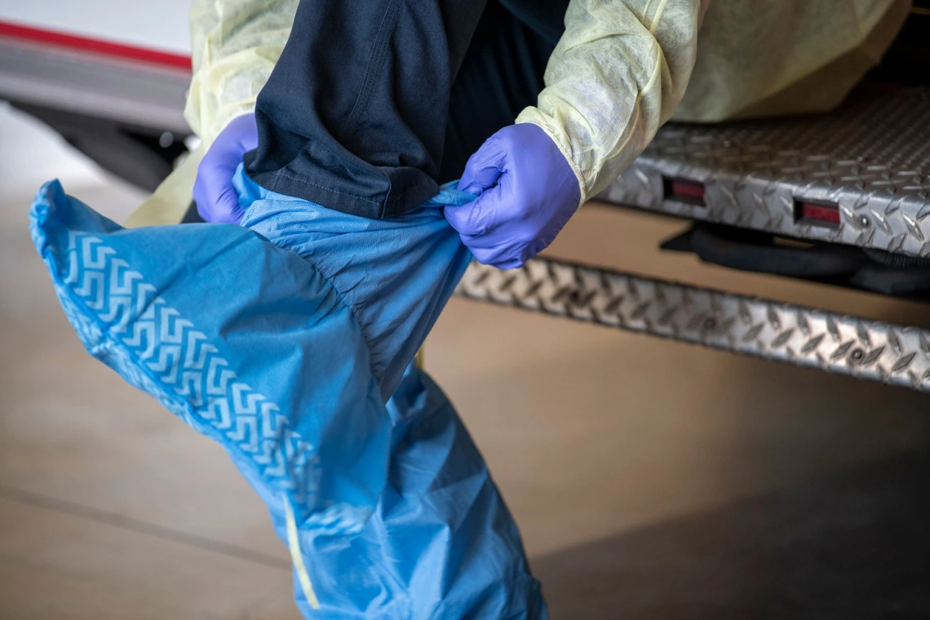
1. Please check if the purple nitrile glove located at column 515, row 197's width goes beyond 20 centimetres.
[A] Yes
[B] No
B
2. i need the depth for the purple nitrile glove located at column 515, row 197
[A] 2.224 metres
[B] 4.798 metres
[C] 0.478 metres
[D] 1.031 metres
D
